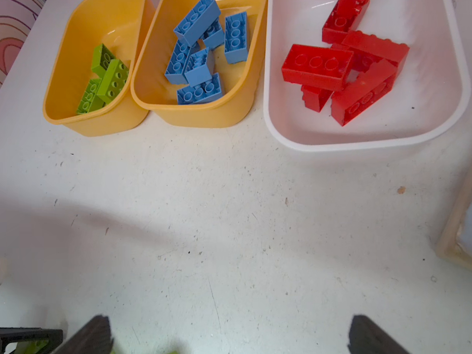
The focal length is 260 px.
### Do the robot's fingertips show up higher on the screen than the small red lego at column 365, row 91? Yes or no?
no

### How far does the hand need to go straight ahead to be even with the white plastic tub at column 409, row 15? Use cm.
28.0 cm

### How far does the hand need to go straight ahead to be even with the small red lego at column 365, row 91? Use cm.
20.7 cm

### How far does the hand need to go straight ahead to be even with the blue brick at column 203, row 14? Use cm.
35.1 cm

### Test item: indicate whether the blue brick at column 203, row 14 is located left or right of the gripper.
left

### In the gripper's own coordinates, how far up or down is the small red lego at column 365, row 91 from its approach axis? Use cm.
up 4.6 cm

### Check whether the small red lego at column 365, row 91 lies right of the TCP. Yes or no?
yes

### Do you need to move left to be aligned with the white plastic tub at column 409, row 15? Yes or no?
no

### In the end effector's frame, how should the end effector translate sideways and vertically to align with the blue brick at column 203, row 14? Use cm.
left 2.7 cm, up 11.9 cm

